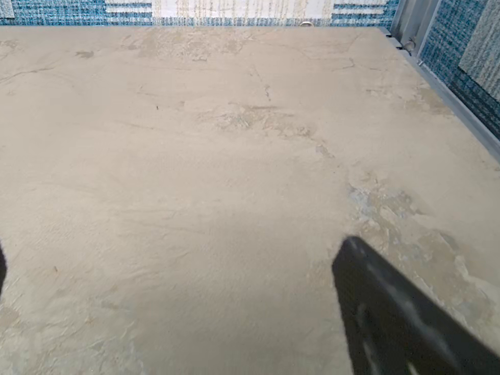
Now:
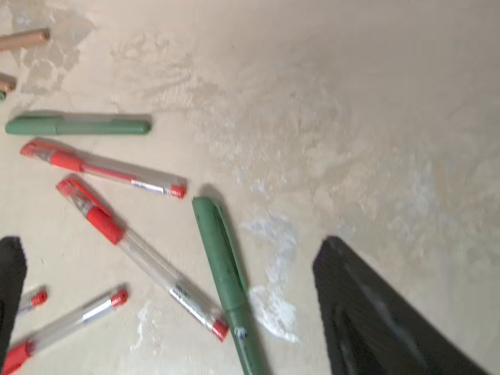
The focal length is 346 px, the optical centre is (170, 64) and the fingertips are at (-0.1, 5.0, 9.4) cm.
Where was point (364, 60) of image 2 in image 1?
[180, 317]
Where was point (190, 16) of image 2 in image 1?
[25, 221]
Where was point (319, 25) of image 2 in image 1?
[147, 266]
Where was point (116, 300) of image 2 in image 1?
out of view
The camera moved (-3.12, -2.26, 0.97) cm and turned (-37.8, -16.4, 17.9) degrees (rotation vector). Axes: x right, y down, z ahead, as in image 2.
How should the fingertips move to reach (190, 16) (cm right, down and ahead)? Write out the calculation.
In image 1: (25, 221)
Lens distortion: small, but non-square pixels can throw off triangulation
Depth by eye ≈ 26.5 cm
Right of the camera ≈ 1.5 cm
Down from the camera ≈ -3.4 cm
From the fingertips = (right, down, depth) - fingertips = (1.5, -3.4, 26.5) - (-0.1, 5.0, 9.4) = (1.6, -8.4, 17.1) cm
Between the fingers? no
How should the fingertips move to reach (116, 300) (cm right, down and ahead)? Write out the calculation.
In image 1: out of view, so can't triangulate
Depth by eye ≈ 22.3 cm
Right of the camera ≈ -3.5 cm
Down from the camera ≈ 14.3 cm
From the fingertips = (right, down, depth) - fingertips = (-3.5, 14.3, 22.3) - (-0.1, 5.0, 9.4) = (-3.4, 9.3, 12.9) cm
Between the fingers? no
